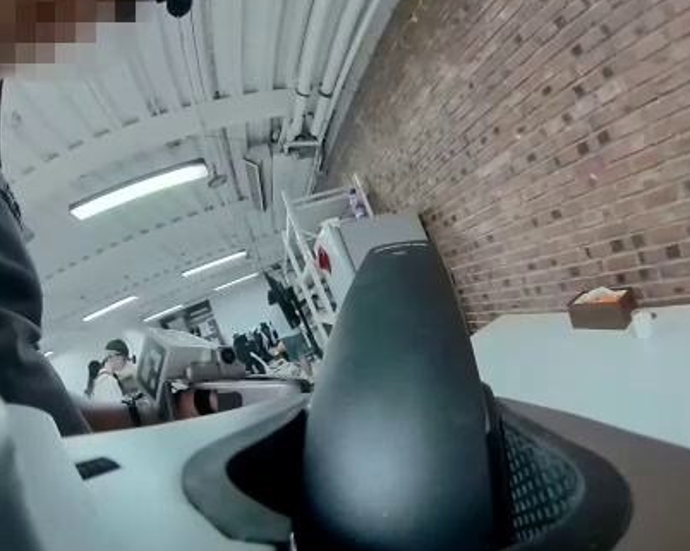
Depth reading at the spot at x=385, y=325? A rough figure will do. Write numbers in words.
Eleven centimetres.
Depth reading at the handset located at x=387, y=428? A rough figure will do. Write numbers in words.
Eight centimetres.
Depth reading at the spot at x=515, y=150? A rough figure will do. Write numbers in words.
Eighty-two centimetres.
